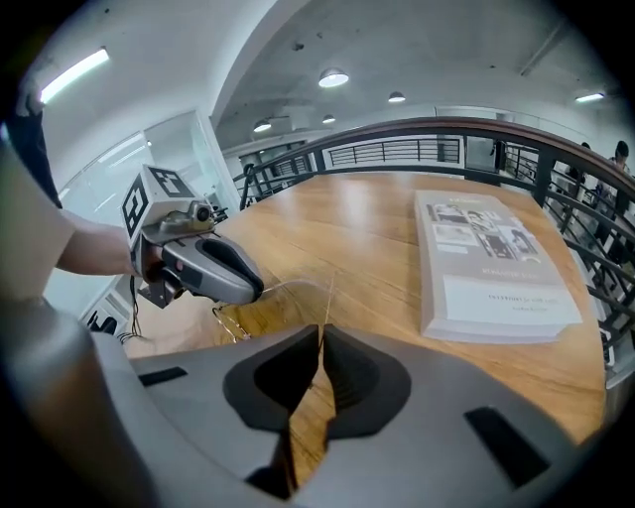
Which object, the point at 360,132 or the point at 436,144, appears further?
the point at 436,144

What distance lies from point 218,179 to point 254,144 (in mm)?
3041

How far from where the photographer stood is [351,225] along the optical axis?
0.908 ft

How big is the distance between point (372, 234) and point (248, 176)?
1.854 meters

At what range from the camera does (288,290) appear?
0.617 feet

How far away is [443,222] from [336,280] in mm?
155

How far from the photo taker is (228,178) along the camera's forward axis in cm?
213.2

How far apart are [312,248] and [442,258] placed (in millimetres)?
183

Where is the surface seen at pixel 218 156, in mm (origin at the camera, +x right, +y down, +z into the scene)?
(-1666, -1557, 1908)

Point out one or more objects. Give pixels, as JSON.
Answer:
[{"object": "book", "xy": [491, 261]}]

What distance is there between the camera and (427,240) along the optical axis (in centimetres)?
14.3

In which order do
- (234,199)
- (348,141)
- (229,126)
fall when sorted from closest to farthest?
(348,141) → (234,199) → (229,126)

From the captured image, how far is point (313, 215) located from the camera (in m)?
0.359

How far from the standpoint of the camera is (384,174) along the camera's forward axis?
1.811 feet

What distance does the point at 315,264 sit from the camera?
0.215 metres

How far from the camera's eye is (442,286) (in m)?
0.098

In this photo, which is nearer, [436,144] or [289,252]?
[289,252]

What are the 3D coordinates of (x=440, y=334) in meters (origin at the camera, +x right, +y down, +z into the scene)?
(0.094, 0.065, 0.092)
